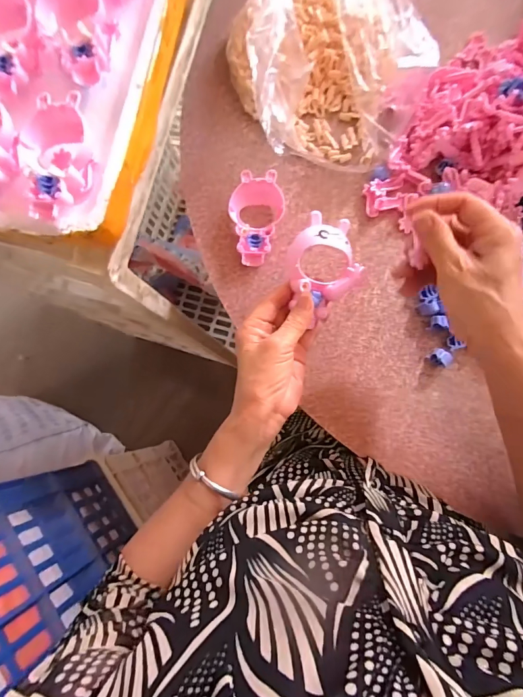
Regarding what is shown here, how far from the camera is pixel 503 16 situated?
1.449 feet

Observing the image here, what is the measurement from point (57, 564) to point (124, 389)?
0.77m

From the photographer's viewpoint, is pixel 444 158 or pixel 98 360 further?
pixel 98 360

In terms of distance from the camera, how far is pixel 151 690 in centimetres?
17.4

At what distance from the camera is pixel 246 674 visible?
6.76 inches

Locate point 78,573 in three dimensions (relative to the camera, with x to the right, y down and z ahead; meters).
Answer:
(-0.266, 0.327, 0.537)

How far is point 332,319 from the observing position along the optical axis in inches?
15.84

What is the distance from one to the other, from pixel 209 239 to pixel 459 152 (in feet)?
0.96

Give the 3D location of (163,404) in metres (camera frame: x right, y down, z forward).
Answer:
(-0.318, 0.181, 1.202)

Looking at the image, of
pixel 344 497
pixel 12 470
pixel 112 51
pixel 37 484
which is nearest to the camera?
pixel 344 497

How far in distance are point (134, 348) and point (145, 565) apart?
98.1 centimetres

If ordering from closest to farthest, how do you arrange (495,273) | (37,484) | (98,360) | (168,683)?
(168,683) < (495,273) < (37,484) < (98,360)

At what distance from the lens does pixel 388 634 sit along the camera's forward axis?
0.18m

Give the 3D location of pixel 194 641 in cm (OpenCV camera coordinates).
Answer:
(-3.5, 15.3, 19.3)

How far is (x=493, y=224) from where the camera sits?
267 mm

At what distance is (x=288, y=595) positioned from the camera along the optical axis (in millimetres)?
199

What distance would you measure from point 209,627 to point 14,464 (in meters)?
0.93

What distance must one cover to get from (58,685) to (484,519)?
36.0 cm

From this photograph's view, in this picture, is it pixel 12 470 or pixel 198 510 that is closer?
pixel 198 510

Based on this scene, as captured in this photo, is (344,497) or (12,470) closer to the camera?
(344,497)

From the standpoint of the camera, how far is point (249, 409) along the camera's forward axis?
12.38 inches

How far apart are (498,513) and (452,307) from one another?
0.705ft

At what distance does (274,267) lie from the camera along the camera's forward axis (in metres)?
0.42
